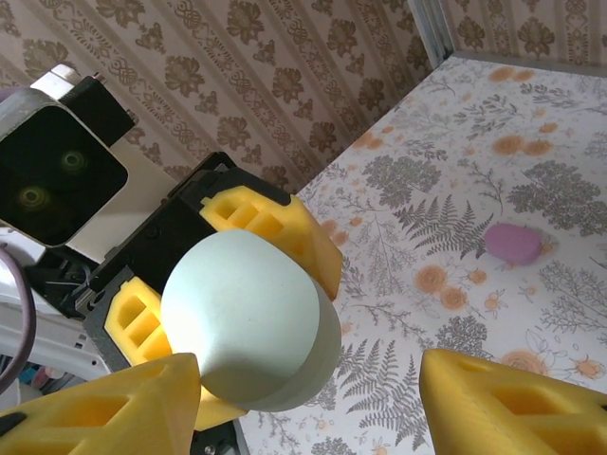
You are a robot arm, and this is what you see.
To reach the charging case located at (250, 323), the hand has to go left.
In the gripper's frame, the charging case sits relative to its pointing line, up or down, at 0.4 inches up.
